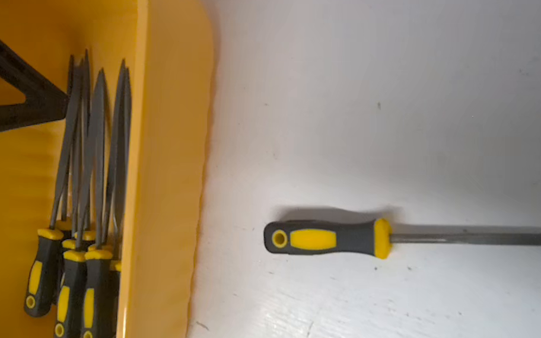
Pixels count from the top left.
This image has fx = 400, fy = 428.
Q: Would you say the spot at pixel (106, 126) is behind the white counter at (530, 56), depth-wise, from the camera's view? Yes or no?
A: Yes
Q: How far is the white counter at (530, 56) located from the spot at pixel (219, 299) in centimeters?
A: 17.9
Q: The spot at pixel (449, 287) or the spot at pixel (299, 163): which one is farther away from the camera?
A: spot at pixel (299, 163)
Q: I need the actual distance from the spot at pixel (461, 284) to the spot at pixel (299, 163), not the on-screen one. I need it in centimeters.
A: 8.9
Q: Compute the depth of the spot at pixel (219, 299) in camera coordinates. I need it in centimeters.
A: 22.8
